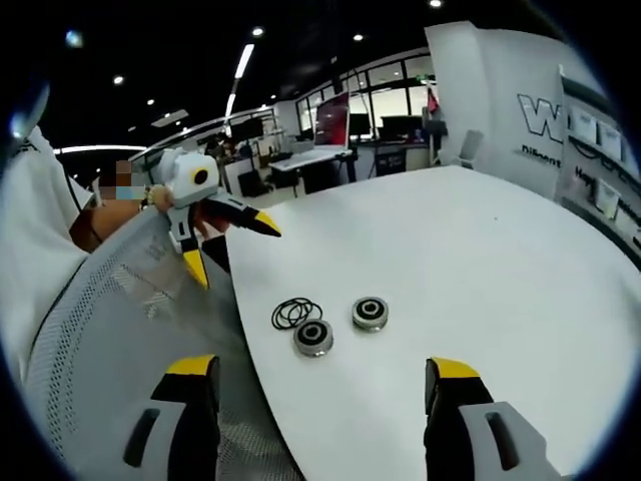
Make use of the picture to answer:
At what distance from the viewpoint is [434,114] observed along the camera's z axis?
181.6 cm

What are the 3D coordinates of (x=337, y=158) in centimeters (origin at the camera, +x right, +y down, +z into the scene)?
(4.9, -34.0, 69.0)

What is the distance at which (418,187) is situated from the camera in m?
0.626

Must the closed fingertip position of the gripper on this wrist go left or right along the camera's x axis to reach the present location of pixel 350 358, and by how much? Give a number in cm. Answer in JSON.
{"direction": "right", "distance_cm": 2.4}

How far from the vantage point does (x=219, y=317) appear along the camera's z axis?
0.843 feet

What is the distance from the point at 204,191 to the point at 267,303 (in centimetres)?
18.2

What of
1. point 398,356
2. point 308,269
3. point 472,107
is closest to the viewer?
point 398,356

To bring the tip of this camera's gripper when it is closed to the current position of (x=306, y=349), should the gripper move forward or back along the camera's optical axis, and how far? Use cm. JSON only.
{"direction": "forward", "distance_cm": 7.3}

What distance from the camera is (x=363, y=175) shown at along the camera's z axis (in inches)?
79.92

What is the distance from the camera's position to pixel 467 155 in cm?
163.2

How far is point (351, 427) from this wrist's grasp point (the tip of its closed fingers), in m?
0.089

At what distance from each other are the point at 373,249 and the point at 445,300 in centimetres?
15.7

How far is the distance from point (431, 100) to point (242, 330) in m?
2.700

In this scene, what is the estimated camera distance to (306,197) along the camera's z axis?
2.109 ft

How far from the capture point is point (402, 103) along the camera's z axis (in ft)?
8.629

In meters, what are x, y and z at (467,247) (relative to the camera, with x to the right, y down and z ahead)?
(0.265, -0.016, 0.326)

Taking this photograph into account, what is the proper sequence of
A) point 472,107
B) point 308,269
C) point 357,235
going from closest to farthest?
1. point 308,269
2. point 357,235
3. point 472,107

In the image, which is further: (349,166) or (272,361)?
(349,166)

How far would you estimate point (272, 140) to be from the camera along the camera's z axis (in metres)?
3.829

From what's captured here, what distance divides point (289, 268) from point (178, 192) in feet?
0.689

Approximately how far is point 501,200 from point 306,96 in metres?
5.420

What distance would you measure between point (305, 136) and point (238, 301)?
5.330m

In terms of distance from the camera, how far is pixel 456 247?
0.332 meters

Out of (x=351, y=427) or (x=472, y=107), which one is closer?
(x=351, y=427)

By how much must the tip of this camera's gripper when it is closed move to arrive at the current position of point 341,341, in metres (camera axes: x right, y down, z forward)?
(0.016, 0.032, 0.094)

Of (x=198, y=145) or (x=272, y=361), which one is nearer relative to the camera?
(x=272, y=361)

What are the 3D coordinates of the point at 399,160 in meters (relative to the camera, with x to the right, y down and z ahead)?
(0.806, -1.006, 1.989)
